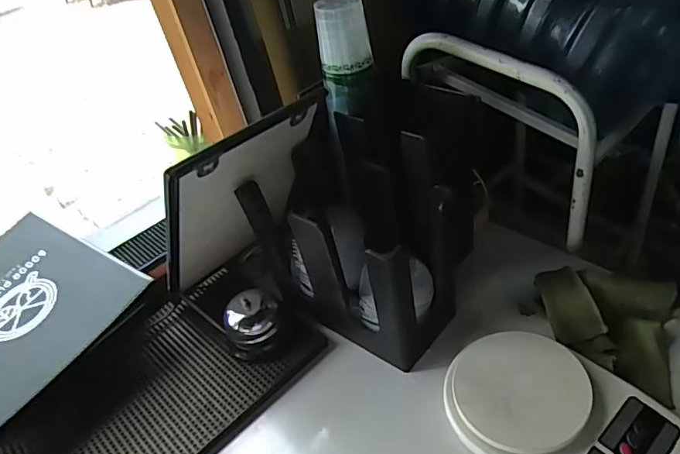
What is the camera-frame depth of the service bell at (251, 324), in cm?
63.7
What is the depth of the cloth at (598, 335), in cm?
59.6
